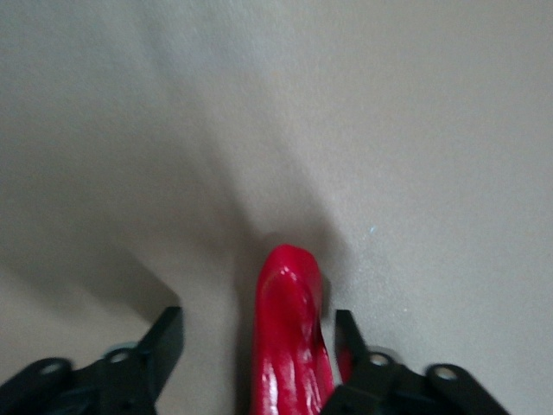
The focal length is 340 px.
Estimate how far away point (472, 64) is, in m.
0.140
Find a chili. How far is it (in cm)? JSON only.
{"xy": [289, 328], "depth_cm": 13.6}
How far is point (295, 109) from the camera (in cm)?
13.7
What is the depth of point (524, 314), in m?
0.170
